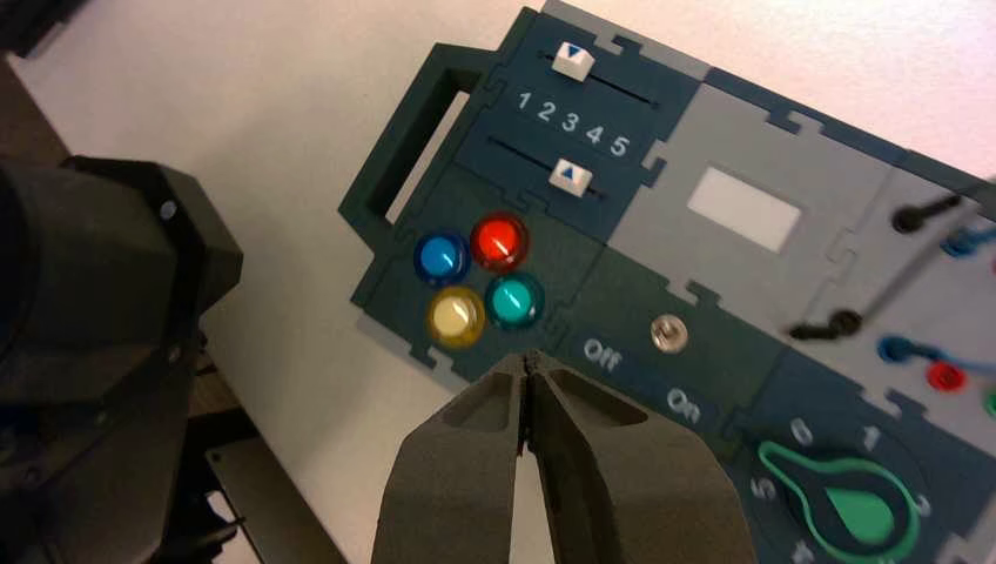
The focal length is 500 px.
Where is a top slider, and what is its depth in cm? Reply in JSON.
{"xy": [572, 62], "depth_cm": 26.0}
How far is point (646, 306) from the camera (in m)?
0.252
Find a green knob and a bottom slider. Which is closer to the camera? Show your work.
Green knob: pixel (863, 510), depth ~ 20.5 cm
Bottom slider: pixel (570, 176), depth ~ 25.3 cm
Comparison: 20.5 < 25.3
Answer: green knob
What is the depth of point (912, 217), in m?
0.231
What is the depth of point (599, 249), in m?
0.261
